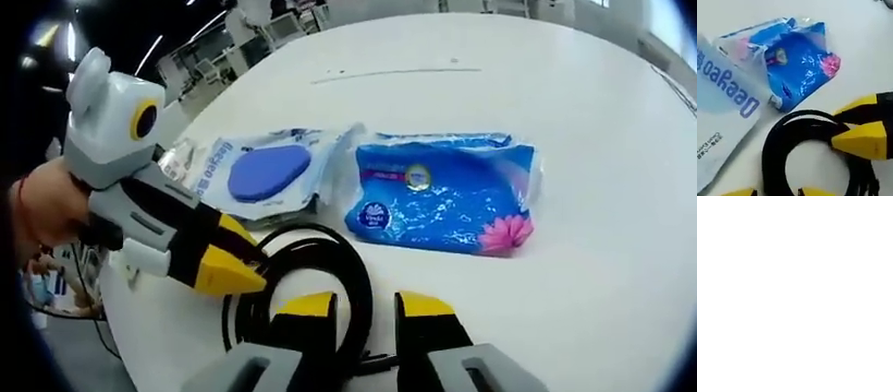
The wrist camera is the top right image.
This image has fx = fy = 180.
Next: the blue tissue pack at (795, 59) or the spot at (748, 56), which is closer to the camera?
The spot at (748, 56).
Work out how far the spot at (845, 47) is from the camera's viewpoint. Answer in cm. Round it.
31cm.
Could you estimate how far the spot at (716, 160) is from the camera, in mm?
104mm.
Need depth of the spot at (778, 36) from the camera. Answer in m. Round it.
0.17m.
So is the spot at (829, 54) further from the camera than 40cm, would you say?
No.
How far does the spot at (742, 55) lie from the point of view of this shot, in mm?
138mm.
